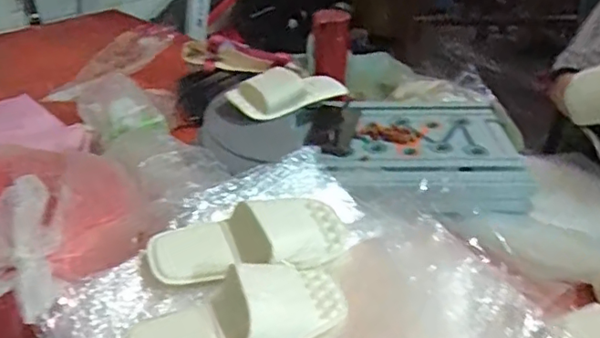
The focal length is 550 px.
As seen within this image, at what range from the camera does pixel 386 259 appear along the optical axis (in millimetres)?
637

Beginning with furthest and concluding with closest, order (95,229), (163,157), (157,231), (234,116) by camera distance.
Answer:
(234,116) > (163,157) > (157,231) > (95,229)

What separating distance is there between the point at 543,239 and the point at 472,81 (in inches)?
28.32

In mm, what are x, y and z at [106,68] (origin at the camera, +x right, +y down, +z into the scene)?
(-452, -235, 1284)

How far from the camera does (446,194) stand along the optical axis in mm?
763

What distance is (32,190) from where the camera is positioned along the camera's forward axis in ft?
1.91

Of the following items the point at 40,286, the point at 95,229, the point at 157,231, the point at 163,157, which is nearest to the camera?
the point at 40,286

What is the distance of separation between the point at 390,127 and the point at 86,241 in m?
0.52

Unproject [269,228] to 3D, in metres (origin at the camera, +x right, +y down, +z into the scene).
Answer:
(-0.034, 0.067, 0.615)

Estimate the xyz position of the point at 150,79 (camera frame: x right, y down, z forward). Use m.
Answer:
(-0.333, -0.200, 1.226)

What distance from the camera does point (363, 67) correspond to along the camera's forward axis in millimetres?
1698

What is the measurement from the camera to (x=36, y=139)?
879 mm

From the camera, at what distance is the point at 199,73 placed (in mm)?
1092

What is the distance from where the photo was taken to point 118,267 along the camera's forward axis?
2.027 feet

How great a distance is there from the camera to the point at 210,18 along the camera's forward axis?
217.0 centimetres

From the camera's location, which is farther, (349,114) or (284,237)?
(349,114)

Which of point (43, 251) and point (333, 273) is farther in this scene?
point (333, 273)

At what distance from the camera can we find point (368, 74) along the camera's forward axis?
169.9 centimetres

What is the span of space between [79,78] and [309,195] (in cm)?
76.0

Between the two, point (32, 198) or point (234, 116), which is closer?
point (32, 198)

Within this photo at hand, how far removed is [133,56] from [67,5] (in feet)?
3.37

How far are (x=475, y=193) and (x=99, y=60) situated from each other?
941mm

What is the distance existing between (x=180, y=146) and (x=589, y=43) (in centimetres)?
78.6
